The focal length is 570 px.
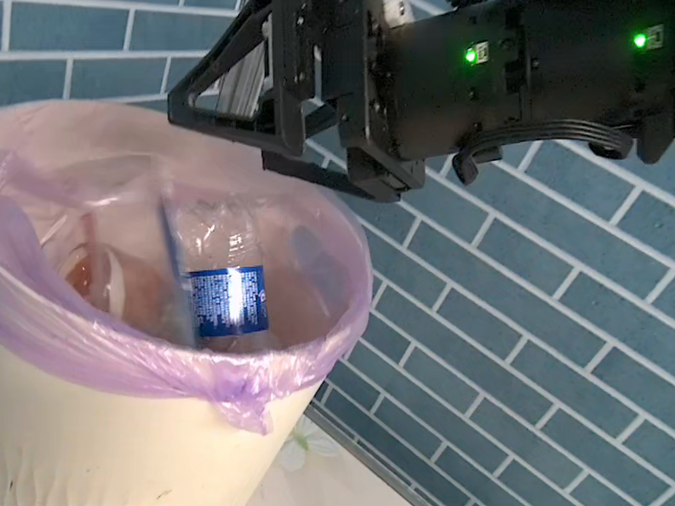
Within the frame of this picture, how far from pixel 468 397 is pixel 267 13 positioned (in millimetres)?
524

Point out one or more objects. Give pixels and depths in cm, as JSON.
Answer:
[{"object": "bin", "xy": [117, 486], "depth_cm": 29.4}]

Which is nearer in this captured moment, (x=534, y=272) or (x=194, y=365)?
(x=194, y=365)

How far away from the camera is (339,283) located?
39.6 centimetres

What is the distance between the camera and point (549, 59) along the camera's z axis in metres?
0.24

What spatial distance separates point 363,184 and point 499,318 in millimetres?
399

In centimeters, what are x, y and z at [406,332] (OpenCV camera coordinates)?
(7.7, 9.3, 69.3)

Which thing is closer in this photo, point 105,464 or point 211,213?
point 105,464

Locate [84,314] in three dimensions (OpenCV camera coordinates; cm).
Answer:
(-11.3, 2.6, 23.9)

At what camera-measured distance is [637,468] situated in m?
0.61

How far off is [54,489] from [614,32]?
334 mm

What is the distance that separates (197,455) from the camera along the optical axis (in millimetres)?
295

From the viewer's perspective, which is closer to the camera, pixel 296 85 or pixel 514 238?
pixel 296 85

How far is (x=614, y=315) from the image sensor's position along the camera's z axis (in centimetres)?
58.6

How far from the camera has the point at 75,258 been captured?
1.420 ft

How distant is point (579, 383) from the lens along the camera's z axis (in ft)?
2.01

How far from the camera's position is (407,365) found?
701mm

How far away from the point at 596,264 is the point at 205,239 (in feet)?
1.22
